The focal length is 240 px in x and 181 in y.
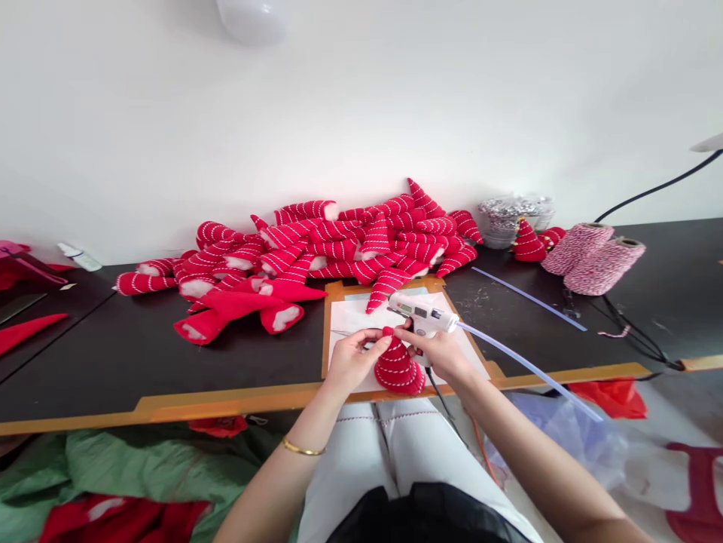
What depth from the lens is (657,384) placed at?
38.75 inches

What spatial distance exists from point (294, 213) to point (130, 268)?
72.8 centimetres

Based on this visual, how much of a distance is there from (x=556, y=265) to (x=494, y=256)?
172 millimetres

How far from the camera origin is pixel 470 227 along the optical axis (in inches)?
27.44

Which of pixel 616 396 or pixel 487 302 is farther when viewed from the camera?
pixel 616 396

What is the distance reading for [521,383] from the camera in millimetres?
386

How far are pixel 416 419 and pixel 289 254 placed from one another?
570mm

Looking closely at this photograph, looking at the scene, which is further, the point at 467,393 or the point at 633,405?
the point at 633,405

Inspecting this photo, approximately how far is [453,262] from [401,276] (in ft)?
0.560

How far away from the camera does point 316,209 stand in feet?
2.080

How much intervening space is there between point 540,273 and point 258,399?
770mm

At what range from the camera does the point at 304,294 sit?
568 millimetres

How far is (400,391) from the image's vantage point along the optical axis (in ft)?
1.239

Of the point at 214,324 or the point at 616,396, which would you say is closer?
the point at 214,324

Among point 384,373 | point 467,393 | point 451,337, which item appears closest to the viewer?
point 467,393

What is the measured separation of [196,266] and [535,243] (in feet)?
2.980

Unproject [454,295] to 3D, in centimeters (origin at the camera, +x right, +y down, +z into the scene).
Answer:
(23.2, 7.8, 57.9)

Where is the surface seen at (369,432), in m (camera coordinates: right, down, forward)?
(0.019, 0.456, 0.503)

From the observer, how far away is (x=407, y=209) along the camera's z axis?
2.160 ft

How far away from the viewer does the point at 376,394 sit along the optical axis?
0.385 metres

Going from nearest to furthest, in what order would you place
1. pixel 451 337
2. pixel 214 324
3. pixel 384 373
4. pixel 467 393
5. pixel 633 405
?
1. pixel 467 393
2. pixel 451 337
3. pixel 384 373
4. pixel 214 324
5. pixel 633 405

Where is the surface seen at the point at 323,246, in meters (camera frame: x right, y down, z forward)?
(-0.099, -0.090, 0.645)

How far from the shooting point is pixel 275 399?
403 millimetres
